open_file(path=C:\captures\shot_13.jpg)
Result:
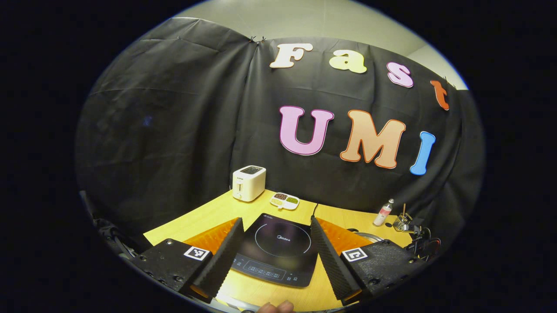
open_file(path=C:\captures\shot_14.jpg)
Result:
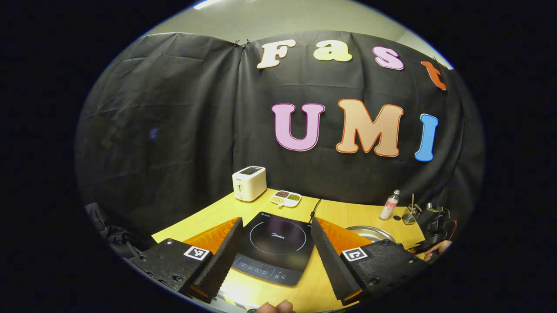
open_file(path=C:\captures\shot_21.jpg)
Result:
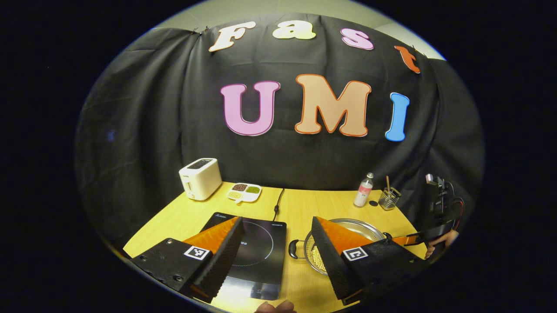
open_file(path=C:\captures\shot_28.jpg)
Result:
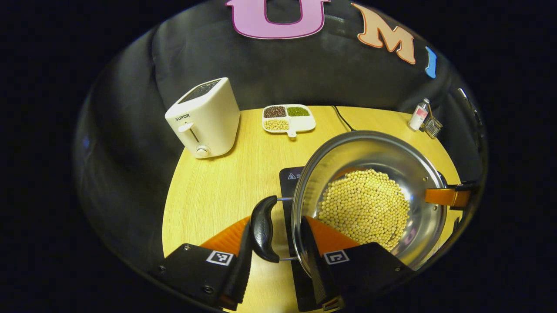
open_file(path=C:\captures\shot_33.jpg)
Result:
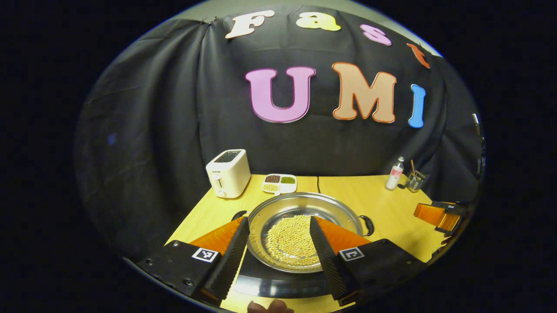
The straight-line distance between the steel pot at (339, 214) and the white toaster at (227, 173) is forty centimetres.
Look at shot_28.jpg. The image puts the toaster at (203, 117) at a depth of twenty-three centimetres.
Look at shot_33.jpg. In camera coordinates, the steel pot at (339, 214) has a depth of thirty-four centimetres.
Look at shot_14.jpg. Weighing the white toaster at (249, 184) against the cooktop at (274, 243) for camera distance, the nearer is the cooktop.
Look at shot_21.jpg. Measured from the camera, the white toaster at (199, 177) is fifty-two centimetres away.
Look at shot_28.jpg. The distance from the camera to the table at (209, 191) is twenty-six centimetres.
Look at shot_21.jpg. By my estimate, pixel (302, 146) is sixty-three centimetres from the camera.
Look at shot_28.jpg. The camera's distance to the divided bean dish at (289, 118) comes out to forty centimetres.
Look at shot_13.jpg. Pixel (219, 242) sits eight centimetres from the camera.
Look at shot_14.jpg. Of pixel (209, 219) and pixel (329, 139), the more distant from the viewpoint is pixel (329, 139).
